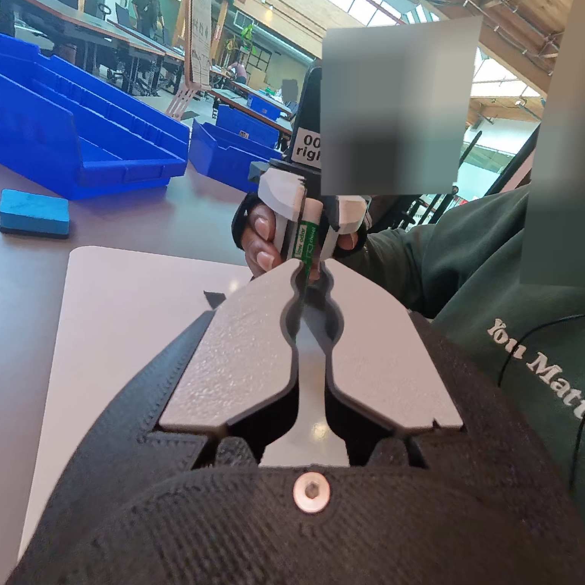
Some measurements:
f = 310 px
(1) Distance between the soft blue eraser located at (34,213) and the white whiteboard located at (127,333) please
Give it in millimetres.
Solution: 158 millimetres
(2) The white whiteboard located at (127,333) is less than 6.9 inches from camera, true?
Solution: No
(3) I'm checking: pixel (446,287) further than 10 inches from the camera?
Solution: Yes
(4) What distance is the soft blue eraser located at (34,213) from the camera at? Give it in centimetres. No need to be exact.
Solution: 30 centimetres
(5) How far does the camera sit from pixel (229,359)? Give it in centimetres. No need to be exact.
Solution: 8 centimetres
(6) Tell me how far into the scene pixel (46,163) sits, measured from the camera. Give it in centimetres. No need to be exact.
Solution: 36 centimetres
